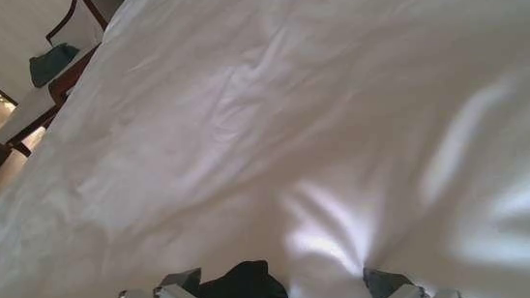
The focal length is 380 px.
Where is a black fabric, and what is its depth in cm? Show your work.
Position in the image: (46, 66)
Endpoints: (31, 74), (78, 51)
Size in pixels = sqrt((78 - 31)^2 + (74 - 51)^2) = 52 px
Physical size ≈ 47.9 cm
Distance = focal length * physical size / size in pixels = 380 * 47.9 / 52 = 350.0 cm
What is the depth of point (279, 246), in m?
0.255
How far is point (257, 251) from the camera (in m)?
0.264
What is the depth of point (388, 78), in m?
0.288
